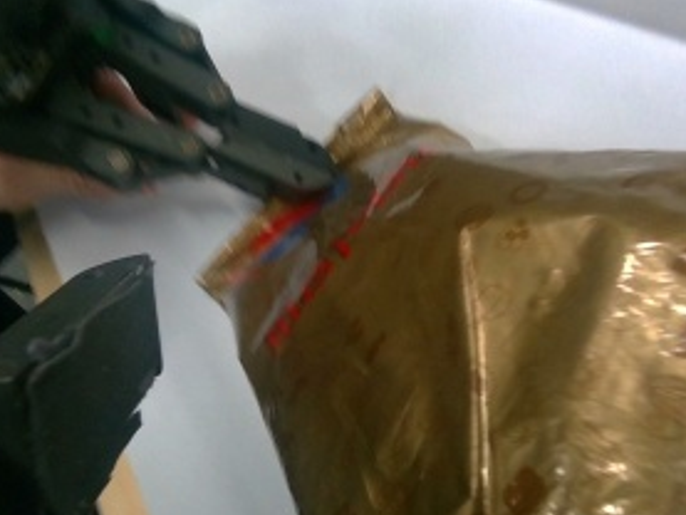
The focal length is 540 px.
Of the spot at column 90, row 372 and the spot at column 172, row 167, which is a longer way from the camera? spot at column 172, row 167
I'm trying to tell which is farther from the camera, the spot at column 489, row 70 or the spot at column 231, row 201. spot at column 231, row 201
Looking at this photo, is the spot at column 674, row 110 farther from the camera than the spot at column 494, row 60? no
